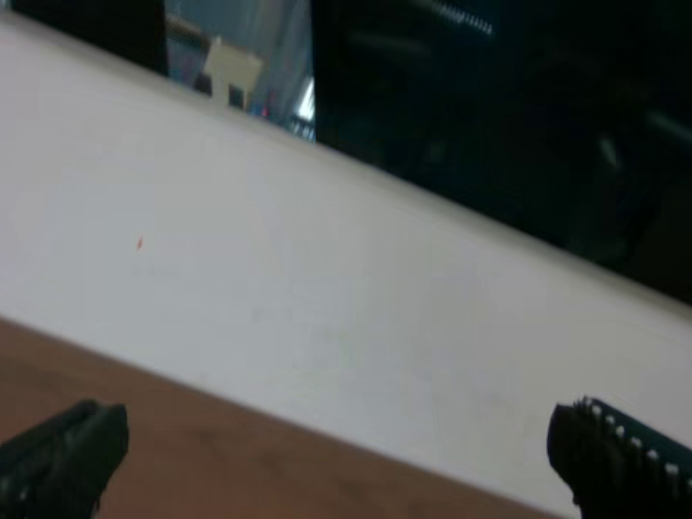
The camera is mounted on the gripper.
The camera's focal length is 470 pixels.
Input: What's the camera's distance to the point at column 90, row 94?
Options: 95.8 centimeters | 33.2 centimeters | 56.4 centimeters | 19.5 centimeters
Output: 56.4 centimeters
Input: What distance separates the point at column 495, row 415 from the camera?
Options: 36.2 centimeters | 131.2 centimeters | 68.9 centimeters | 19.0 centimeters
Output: 68.9 centimeters
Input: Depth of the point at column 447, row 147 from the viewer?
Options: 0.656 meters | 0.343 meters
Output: 0.656 meters
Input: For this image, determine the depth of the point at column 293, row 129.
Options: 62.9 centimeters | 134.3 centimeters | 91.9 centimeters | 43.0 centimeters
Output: 62.9 centimeters
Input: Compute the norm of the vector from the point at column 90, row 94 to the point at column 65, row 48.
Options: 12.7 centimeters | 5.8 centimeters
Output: 5.8 centimeters
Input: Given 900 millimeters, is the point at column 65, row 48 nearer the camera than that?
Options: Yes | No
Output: Yes
